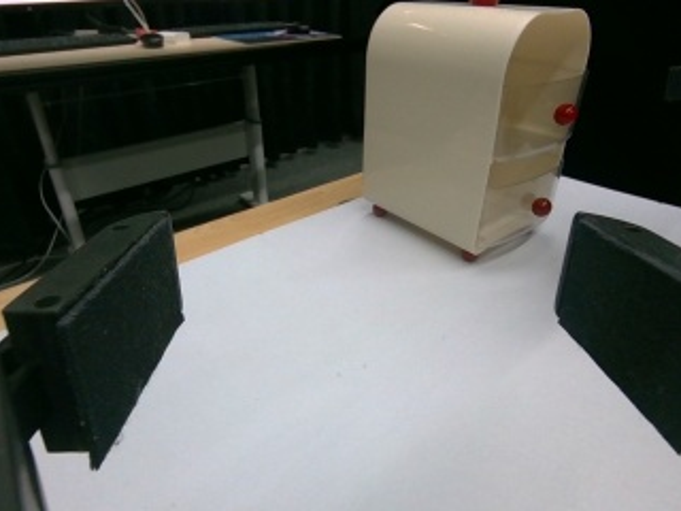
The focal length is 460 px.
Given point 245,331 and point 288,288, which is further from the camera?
point 288,288

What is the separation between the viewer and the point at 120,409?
0.254ft

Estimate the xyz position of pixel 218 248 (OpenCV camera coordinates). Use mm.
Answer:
(-130, -8, 490)

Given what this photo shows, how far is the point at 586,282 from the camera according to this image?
0.091 meters

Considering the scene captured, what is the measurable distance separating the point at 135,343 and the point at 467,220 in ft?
1.193

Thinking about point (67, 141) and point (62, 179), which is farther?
point (67, 141)

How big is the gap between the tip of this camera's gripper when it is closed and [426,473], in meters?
0.180

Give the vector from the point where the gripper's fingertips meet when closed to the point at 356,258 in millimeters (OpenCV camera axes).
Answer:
(6, -3, 330)

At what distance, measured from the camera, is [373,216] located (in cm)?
52.2

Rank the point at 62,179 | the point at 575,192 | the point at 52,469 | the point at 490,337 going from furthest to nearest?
the point at 62,179, the point at 575,192, the point at 490,337, the point at 52,469

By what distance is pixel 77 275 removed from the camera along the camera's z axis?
7.3 centimetres

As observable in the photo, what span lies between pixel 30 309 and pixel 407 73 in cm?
39.7

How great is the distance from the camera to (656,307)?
0.075 m

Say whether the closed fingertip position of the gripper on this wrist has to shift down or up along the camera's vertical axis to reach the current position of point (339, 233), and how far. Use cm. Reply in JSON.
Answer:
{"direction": "up", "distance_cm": 3.0}

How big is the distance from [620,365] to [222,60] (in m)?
1.263

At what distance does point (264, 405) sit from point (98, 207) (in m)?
1.982

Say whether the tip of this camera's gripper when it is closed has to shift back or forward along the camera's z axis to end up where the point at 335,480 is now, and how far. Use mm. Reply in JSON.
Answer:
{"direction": "forward", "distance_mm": 133}

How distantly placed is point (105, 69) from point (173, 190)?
123.2cm

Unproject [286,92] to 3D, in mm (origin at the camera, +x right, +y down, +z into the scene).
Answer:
(-285, -853, 2408)

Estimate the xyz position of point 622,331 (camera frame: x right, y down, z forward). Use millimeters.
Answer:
(50, 13, 82)

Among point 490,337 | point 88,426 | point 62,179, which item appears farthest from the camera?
point 62,179

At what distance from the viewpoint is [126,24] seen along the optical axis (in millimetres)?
1468

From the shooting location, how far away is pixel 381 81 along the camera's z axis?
43.4cm

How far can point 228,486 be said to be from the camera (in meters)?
0.241

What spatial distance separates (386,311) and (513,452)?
14.3 centimetres

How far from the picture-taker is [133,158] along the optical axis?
1.643 m

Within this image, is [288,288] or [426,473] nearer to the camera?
[426,473]
